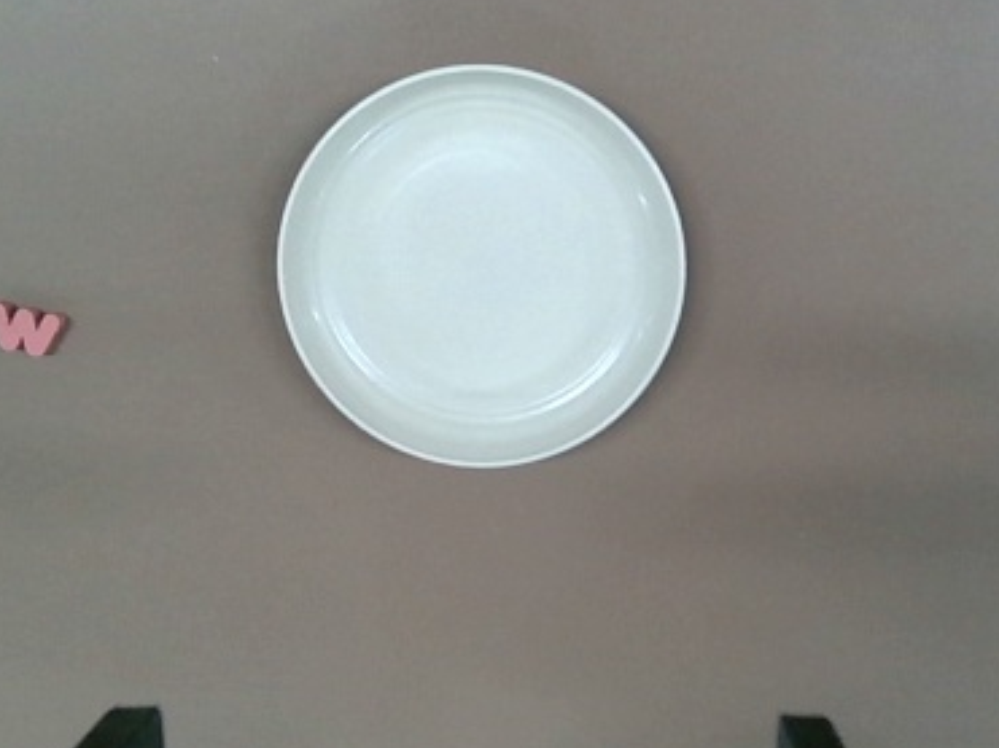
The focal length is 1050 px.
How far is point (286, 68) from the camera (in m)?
0.505
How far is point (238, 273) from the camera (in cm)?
53.1
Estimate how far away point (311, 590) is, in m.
0.578
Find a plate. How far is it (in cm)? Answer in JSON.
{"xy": [477, 240], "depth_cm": 52.3}
